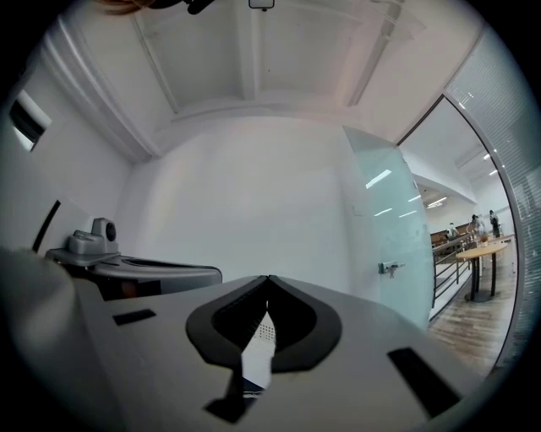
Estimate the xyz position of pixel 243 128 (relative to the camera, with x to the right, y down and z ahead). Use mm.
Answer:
(-274, -865, 1128)

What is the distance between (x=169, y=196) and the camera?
0.90 m

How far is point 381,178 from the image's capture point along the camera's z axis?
920mm

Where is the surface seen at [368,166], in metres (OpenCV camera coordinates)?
(0.872, -0.431, 0.946)

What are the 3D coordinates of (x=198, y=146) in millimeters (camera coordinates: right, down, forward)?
(-710, -665, 1059)

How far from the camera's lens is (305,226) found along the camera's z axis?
0.85 meters

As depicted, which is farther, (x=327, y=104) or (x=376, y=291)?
(x=327, y=104)

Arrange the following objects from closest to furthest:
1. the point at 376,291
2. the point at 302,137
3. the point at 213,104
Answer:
the point at 376,291
the point at 302,137
the point at 213,104

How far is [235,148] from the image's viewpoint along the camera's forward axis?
104.4 centimetres

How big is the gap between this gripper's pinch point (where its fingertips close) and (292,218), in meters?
0.78

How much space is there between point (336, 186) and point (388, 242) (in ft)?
1.99

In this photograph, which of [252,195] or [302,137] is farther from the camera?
[302,137]

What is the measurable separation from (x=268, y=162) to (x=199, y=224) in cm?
72.0

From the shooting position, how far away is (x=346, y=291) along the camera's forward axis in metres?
0.72

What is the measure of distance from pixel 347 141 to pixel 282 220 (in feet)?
3.28

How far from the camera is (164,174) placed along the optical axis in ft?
3.18

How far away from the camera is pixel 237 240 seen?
81.3 centimetres

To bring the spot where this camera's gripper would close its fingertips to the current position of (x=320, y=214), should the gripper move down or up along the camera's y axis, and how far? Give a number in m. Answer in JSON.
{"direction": "up", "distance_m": 0.051}

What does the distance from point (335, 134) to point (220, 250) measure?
1.52 meters

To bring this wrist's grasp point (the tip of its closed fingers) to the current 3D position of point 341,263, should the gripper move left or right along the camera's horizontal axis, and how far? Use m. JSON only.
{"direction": "right", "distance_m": 0.484}

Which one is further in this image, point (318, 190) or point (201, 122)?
point (201, 122)

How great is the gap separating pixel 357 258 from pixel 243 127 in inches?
60.64

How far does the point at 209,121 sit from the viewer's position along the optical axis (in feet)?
3.87

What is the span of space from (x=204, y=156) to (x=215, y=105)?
1.22 metres

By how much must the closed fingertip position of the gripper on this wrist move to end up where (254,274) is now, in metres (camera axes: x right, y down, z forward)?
(-0.100, 0.326, 0.646)

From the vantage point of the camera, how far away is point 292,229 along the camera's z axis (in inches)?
33.20

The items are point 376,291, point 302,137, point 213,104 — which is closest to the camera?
point 376,291
